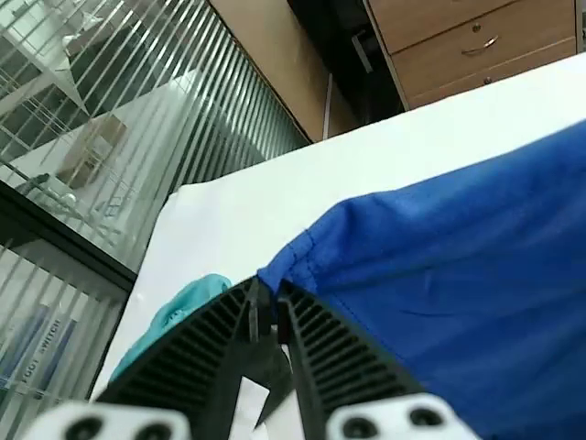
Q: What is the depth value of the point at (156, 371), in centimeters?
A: Its depth is about 8.7 centimeters.
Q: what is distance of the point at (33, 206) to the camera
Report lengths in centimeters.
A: About 55.1 centimeters.
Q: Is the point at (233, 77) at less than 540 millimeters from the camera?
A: no
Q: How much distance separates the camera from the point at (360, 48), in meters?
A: It's roughly 2.386 meters from the lens.
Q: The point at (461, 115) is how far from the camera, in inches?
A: The camera is 20.9 inches from the point at (461, 115).
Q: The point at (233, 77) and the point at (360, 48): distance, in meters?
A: Roughly 1.321 meters.
